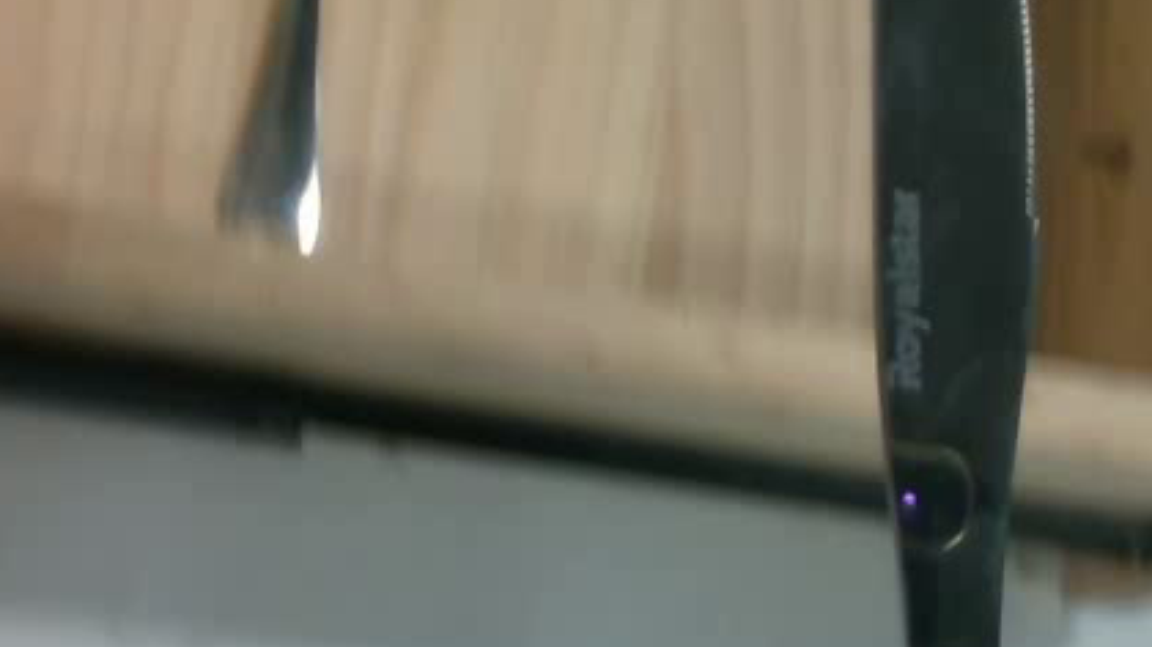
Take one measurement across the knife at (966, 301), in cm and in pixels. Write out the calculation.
Real size: about 1.5 cm
Endpoints: (879, 301), (1032, 301)
Size in pixels = 1032 - 879 = 153 px
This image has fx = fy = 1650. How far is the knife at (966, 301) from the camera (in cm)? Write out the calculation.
Distance from the camera = focal length * real size / size in pixels = 1650 * 1.5 / 153 = 16.2 cm
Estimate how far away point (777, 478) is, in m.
0.393
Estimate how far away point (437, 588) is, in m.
0.389
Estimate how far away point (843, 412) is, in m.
0.326
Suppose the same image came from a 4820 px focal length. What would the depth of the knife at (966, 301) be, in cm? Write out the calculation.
Distance from the camera = focal length * real size / size in pixels = 4820 * 1.5 / 153 = 47.3 cm
